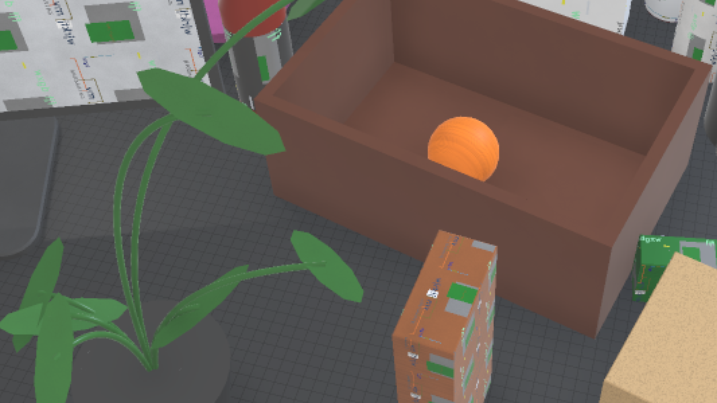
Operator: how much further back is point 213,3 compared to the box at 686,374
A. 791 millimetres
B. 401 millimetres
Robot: B.
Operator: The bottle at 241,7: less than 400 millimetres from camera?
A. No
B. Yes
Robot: A.
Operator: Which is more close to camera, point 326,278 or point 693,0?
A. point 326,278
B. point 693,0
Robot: A.
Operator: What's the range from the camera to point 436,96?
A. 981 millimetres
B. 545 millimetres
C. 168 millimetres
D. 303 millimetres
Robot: A.
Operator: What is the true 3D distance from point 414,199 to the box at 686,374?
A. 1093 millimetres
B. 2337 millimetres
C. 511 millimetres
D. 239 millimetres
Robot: D.
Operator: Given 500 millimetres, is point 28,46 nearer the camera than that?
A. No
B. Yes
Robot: A.
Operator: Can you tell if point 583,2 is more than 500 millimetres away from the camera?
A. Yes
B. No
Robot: A.
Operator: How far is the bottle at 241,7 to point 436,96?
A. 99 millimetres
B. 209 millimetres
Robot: B.
